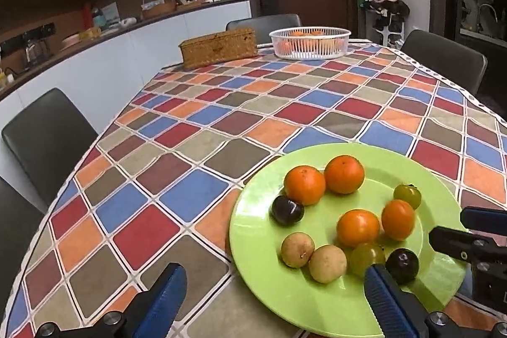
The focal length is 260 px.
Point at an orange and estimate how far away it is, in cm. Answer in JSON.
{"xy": [304, 185], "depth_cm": 23.4}
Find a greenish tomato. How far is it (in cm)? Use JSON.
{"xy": [407, 193], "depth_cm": 21.8}
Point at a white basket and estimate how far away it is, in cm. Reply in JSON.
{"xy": [330, 44], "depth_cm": 63.1}
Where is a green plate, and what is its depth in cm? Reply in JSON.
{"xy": [335, 310], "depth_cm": 16.3}
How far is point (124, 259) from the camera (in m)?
0.229
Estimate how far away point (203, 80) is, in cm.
63.4
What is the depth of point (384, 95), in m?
0.449
